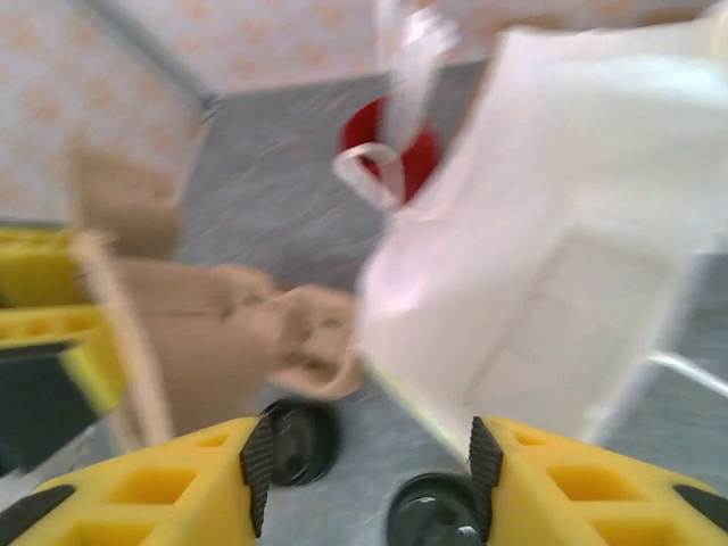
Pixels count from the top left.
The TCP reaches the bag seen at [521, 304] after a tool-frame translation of 161 millimeters to the right, 166 millimeters down and 336 millimeters forward.
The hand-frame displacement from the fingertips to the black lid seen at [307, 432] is 65 millimeters to the left, 290 millimeters down and 280 millimeters forward.
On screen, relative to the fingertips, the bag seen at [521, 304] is higher.
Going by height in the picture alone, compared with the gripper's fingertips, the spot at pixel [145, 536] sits lower.
